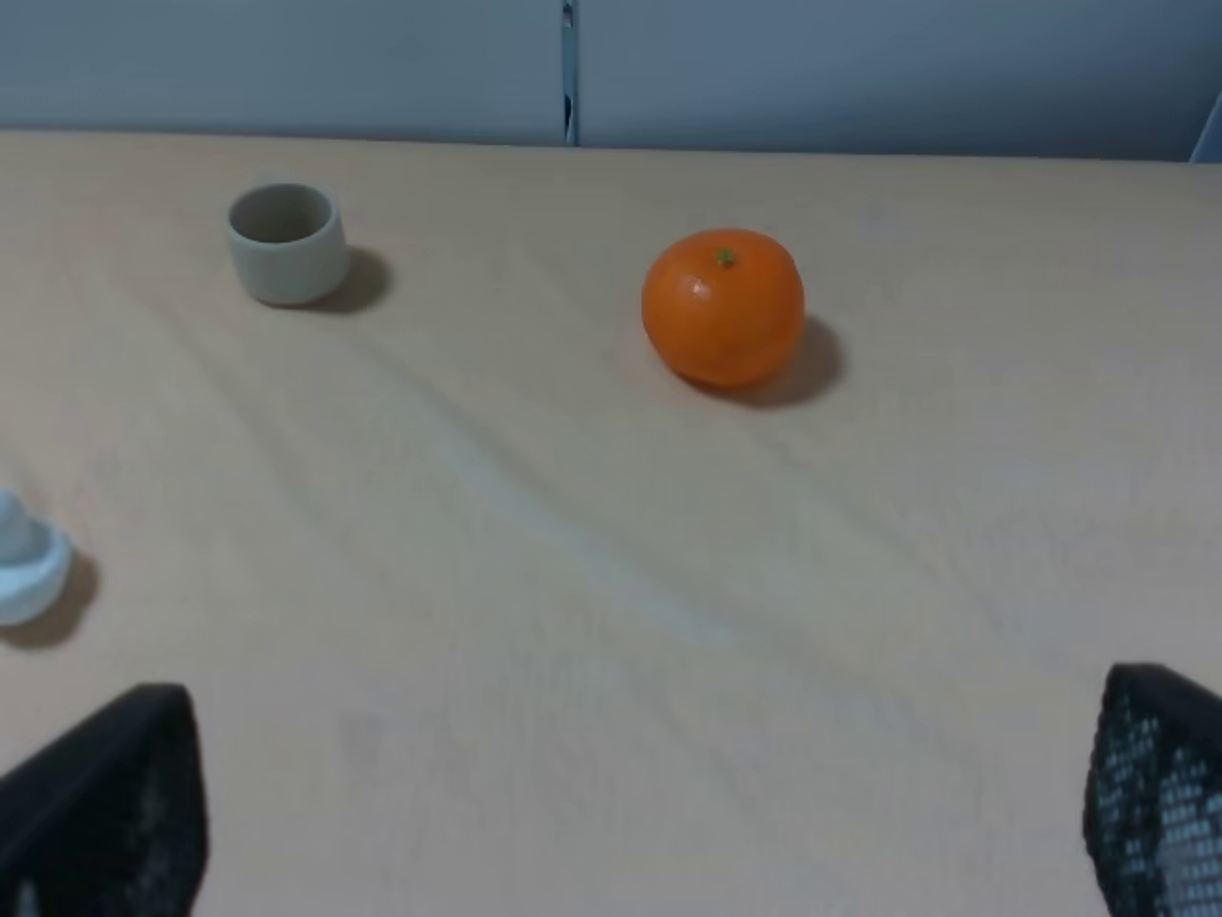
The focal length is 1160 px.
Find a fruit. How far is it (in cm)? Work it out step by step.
Location: (722, 297)
Edges: (642, 308), (802, 308)
Span in pixels = 802 - 642 = 160 px
Actual span ≈ 7.3 cm
Depth = focal length * actual span / span in pixels = 1160 * 7.3 / 160 = 52.9 cm
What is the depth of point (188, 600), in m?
0.460
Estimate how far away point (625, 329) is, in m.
0.574
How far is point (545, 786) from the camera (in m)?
0.411
